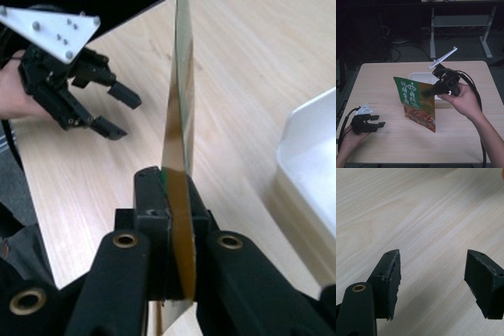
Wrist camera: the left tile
<question>How much distance separates the camera from the point at (226, 81)? (Unit: millimeters) Digits only.</question>
<answer>416</answer>
<question>Give the depth of the point at (136, 130) relative to the camera. (Unit: millimeters) Digits only.</question>
<answer>409</answer>
<question>Estimate the distance that separates the point at (226, 81) and the point at (76, 64). (Unit: millimeters) Digits only.</question>
<answer>197</answer>
<question>How far does the camera sit from the point at (76, 64)? (Unit: millimeters) Digits only.</question>
<answer>336</answer>
<question>Which object lies further away from the lens, the point at (9, 220) or the point at (318, 246)?</question>
<answer>point at (9, 220)</answer>
<question>Checking: how far is the point at (4, 186) from my camera right now? (Unit: millimeters) Digits only.</question>
<answer>1189</answer>
